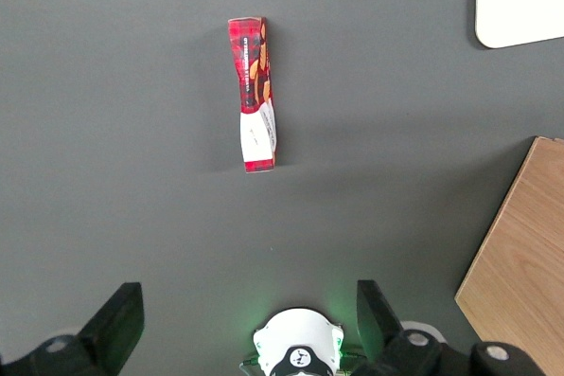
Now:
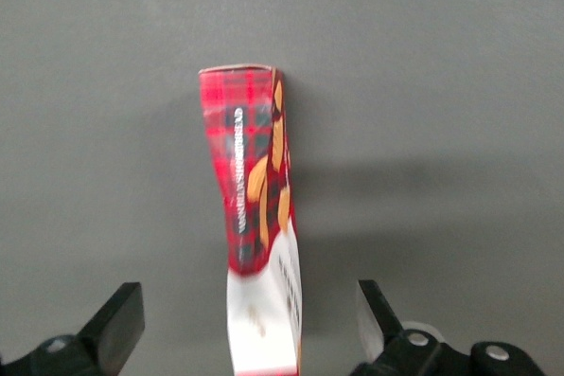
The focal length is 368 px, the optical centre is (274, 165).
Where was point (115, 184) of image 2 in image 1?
[175, 80]
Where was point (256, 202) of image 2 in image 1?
[253, 80]
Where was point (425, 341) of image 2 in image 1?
on the gripper
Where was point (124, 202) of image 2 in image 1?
[179, 90]
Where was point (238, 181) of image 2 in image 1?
[246, 70]
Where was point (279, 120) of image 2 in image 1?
[263, 44]
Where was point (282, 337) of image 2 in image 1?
[265, 145]
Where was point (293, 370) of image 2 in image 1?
[270, 161]
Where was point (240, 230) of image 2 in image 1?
[246, 92]
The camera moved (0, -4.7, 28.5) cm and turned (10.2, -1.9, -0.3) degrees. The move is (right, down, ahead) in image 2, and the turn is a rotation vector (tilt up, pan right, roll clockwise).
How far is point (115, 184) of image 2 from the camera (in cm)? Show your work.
Match in image 1: (175, 80)
Lens distortion: small
Corrected for the turn = (175, 80) rotated by (-10.2, 1.9, 0.3) degrees = (191, 147)
Shift in x = 191 - 115 = 76 px
Pixels from centre = 191 - 274 = -83 px
Depth = (focal length × move right - pixels from centre × move ahead) / shift = (368 × 0 - (-83) × 28.5) / 76 = (0 - (-2365.5)) / 76 = 2365.5 / 76 = 31.1 cm
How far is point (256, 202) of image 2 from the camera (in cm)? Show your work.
Match in image 1: (253, 80)
Lens distortion: small
Corrected for the turn = (253, 80) rotated by (-10.2, 1.9, 0.3) degrees = (266, 147)
Shift in y = 147 - 202 = -55 px
Pixels from centre = 147 - 165 = -18 px
Depth = (focal length × move down - pixels from centre × move ahead) / shift = (368 × (-4.7) - (-18) × 28.5) / (-55) = (-1729.6 - (-513)) / (-55) = -1216.6 / (-55) = 22.1 cm
